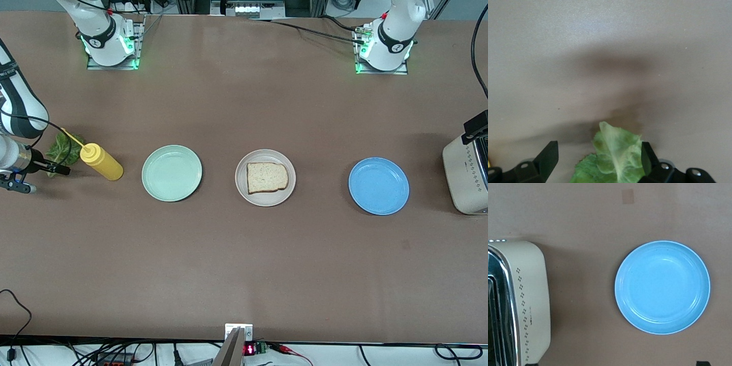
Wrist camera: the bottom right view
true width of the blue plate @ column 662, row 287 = 19.9 centimetres.
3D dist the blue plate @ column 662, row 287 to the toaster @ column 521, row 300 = 27.9 centimetres.
